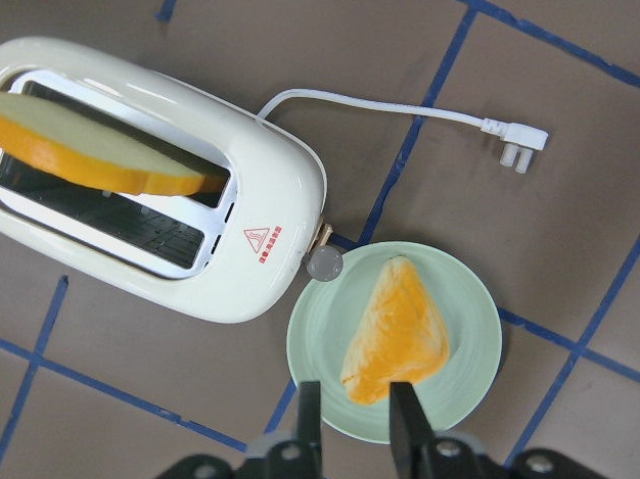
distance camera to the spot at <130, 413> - 0.482 m.
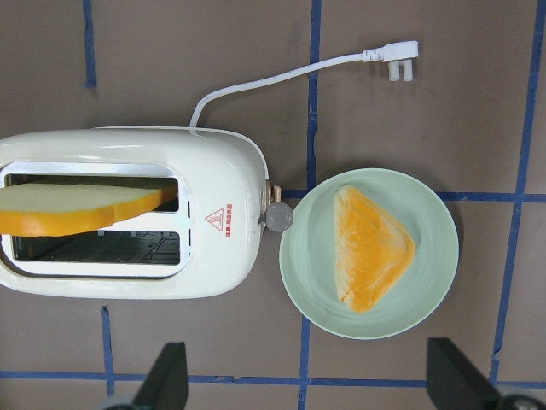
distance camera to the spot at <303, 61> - 0.422 m.
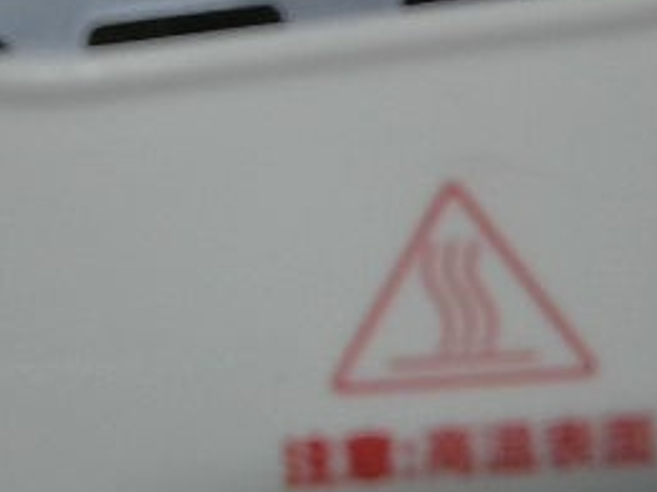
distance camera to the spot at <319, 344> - 0.079 m.
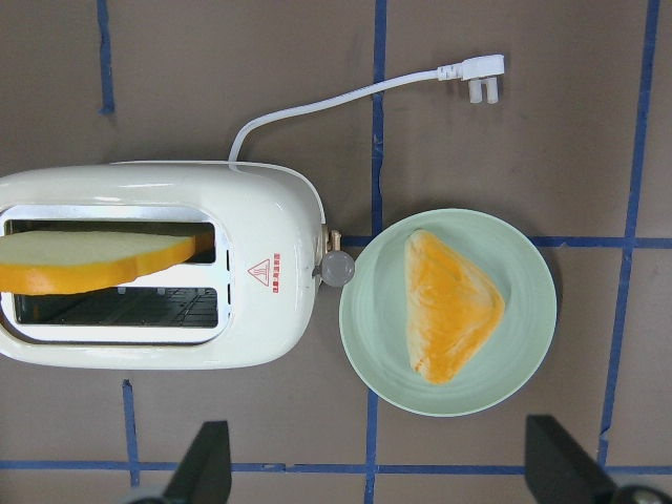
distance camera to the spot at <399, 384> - 0.470 m.
